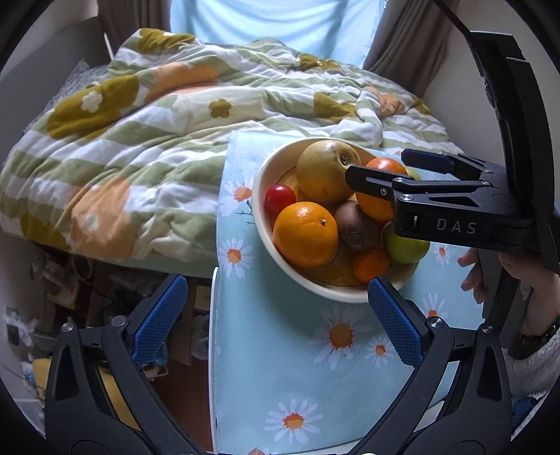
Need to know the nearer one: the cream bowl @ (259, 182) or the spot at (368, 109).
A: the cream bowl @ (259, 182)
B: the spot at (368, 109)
A
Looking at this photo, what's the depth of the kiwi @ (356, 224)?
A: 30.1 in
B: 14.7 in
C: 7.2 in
C
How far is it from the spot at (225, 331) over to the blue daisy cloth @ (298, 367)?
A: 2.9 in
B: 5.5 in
A
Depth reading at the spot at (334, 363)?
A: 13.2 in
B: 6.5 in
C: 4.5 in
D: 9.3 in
B
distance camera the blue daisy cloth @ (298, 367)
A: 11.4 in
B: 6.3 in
B
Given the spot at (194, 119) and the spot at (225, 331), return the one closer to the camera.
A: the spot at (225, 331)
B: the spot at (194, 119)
A
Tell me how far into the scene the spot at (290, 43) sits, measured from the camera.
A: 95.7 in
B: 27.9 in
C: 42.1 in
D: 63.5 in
C
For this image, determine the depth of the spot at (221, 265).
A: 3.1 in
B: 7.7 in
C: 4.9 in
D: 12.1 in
B
